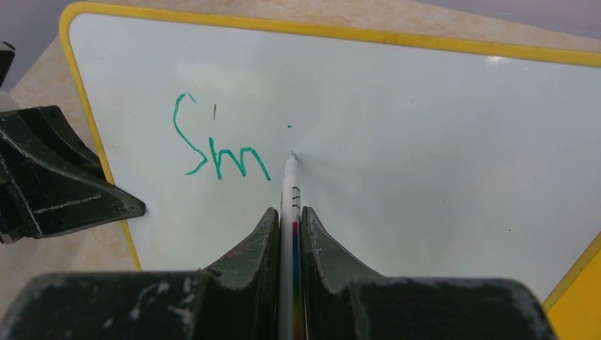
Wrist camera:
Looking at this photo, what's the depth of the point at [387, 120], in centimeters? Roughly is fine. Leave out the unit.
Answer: 18
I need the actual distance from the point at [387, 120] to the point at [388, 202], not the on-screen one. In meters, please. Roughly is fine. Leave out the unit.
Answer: 0.06
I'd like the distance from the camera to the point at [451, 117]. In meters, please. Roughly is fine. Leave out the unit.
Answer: 0.17
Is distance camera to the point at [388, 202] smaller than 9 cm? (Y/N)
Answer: N
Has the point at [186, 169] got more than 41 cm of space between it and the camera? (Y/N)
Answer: N
